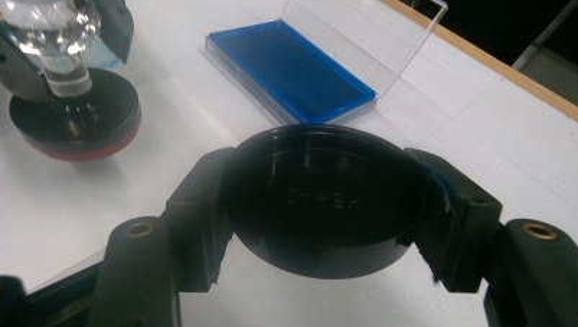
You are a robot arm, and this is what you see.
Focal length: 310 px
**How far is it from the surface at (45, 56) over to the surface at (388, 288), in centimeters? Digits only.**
19.1

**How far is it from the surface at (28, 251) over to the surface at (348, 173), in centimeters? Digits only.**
15.4

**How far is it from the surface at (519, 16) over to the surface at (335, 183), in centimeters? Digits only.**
172.1

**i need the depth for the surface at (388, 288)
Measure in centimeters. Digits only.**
17.3

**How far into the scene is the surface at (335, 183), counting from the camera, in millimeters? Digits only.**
116

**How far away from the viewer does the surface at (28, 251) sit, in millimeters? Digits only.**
149

